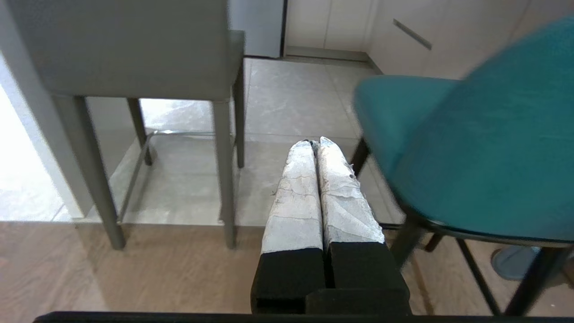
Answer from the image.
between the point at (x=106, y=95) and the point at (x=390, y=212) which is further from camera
the point at (x=390, y=212)
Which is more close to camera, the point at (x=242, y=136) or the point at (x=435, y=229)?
the point at (x=435, y=229)
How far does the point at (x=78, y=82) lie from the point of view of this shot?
57.1 cm
